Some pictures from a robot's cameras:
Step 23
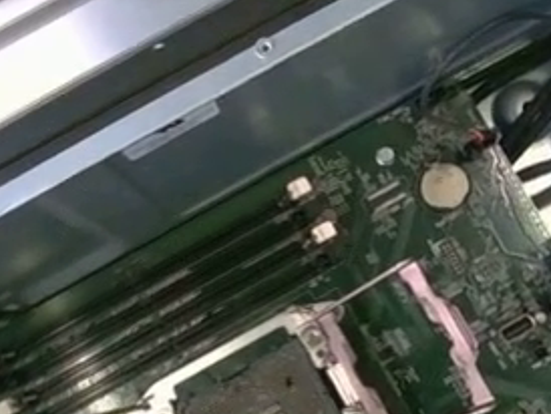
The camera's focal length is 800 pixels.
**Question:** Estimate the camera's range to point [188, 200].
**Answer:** Approximately 31.7 cm

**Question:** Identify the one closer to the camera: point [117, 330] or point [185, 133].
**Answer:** Point [185, 133]

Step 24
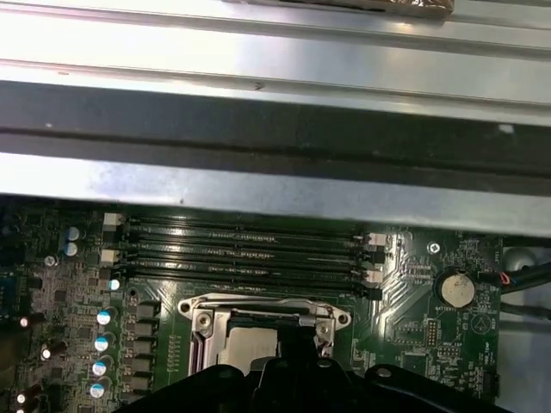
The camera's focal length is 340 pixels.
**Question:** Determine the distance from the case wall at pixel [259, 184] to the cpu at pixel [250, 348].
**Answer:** Approximately 16.1 cm

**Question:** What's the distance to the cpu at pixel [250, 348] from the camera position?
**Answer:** Approximately 19.4 cm

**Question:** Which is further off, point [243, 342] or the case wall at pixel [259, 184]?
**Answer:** Point [243, 342]

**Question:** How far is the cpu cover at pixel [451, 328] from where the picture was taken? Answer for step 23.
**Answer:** Approximately 32.4 cm

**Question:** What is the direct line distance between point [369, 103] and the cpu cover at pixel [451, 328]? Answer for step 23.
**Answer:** Approximately 9.8 cm

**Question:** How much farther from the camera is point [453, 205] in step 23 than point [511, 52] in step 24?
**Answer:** 9.4 cm

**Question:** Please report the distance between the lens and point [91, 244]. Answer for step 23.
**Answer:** Approximately 31.2 cm

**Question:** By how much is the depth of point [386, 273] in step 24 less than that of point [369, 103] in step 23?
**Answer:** 12.4 cm

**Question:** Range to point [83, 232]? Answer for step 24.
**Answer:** Approximately 20.0 cm

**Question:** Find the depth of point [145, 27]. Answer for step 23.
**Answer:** Approximately 38.2 cm

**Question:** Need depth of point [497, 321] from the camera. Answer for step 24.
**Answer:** Approximately 20.6 cm

